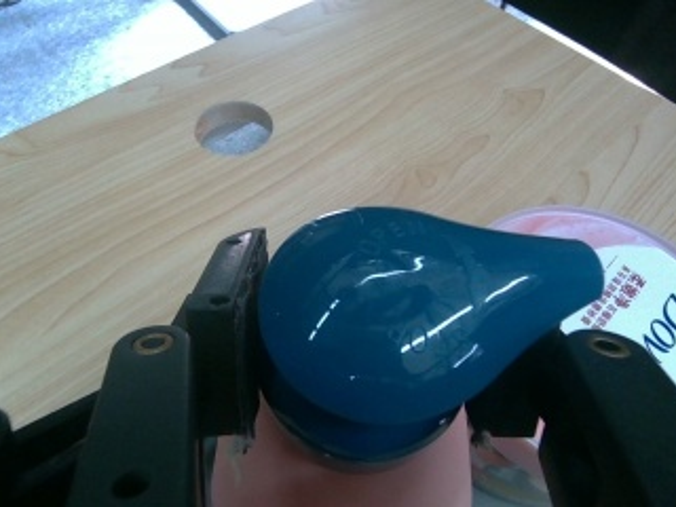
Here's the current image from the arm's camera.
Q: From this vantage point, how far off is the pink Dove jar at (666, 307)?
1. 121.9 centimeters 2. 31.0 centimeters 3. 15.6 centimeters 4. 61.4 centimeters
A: 3
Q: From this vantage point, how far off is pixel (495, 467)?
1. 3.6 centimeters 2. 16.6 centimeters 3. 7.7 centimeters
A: 2
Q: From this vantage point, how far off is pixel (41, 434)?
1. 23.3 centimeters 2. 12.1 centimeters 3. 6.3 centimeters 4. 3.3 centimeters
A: 3
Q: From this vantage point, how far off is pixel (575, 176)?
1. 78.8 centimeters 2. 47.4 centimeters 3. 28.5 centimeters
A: 3
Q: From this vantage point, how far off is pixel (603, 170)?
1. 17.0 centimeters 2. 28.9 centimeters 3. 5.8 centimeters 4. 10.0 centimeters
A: 2
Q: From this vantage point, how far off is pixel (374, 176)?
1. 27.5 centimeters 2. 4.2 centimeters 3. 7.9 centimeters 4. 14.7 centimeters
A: 1
